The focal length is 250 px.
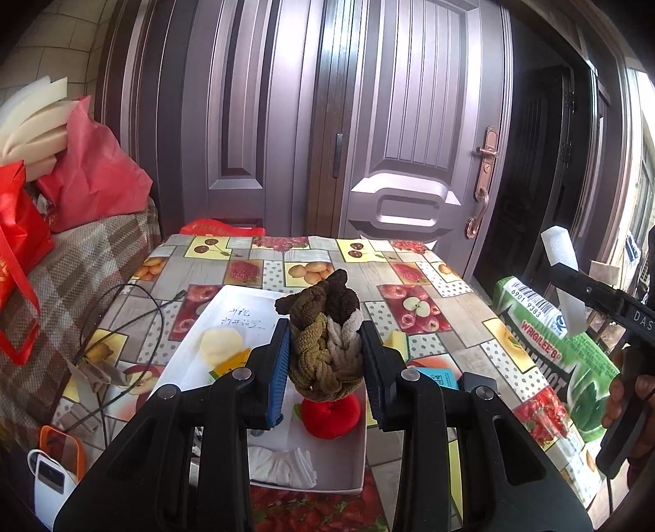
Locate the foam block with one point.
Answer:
[560, 247]

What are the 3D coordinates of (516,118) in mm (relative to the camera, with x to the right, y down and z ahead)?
(1618, -1265, 1374)

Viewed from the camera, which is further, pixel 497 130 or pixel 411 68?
pixel 497 130

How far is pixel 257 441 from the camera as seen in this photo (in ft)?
0.73

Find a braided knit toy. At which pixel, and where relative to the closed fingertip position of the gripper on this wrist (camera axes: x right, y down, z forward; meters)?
[324, 336], offset (0.000, -0.004, -0.020)

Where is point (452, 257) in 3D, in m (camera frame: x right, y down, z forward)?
(0.635, -0.051, 1.141)

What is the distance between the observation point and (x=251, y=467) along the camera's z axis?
0.599 ft

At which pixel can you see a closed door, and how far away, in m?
(409, 123), 0.814 m

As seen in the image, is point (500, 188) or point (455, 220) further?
point (500, 188)

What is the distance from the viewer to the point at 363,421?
0.805 feet

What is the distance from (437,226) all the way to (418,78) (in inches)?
25.74

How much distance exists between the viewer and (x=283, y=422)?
252 mm

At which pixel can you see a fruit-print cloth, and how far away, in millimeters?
(414, 307), 512 millimeters

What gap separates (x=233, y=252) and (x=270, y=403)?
59.2 cm

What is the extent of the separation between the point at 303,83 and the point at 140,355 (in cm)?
87.7

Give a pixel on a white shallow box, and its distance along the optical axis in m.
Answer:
(246, 303), 0.445 m

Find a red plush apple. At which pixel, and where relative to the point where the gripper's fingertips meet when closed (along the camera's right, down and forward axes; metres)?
(330,413), offset (0.007, 0.127, 0.116)

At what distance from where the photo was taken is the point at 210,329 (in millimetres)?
360

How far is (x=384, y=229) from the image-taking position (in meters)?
1.03

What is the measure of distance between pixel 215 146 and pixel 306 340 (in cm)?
92.0

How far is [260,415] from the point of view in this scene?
2.59 inches

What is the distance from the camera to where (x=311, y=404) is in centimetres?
25.4
